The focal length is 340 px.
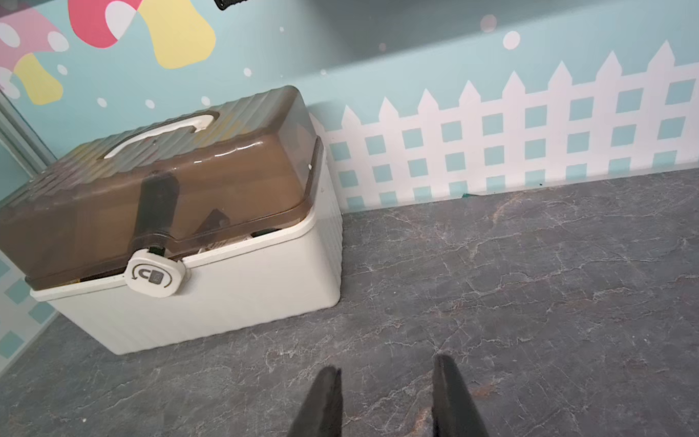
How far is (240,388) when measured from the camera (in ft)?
1.318

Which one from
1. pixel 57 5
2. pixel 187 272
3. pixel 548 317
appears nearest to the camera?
pixel 548 317

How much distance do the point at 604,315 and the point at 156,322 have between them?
19.50 inches

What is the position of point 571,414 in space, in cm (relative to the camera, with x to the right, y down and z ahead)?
(18.7, 15.2, 28.2)

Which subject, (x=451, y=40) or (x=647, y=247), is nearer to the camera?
(x=647, y=247)

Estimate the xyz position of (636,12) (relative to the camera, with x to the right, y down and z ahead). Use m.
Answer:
(0.353, -0.235, 0.378)

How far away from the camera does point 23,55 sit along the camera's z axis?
0.565 m

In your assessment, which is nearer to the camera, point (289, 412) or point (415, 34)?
point (289, 412)

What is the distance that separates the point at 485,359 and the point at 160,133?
1.420 ft

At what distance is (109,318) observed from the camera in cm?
43.1

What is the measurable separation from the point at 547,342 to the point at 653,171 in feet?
1.211

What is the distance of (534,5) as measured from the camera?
1.297 feet

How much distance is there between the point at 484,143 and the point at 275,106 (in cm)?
32.3

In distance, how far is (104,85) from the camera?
57.3 centimetres

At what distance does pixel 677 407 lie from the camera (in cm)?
26.1

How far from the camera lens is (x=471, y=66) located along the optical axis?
452mm

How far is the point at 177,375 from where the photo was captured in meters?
0.442

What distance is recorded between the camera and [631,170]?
49.6 cm

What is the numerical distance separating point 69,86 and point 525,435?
762 millimetres

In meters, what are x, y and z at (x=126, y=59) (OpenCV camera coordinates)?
(-0.335, -0.226, 0.540)

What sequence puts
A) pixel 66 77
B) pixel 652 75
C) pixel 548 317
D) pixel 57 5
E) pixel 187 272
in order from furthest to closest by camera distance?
pixel 66 77 > pixel 57 5 > pixel 652 75 > pixel 187 272 > pixel 548 317

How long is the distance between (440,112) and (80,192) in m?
0.437
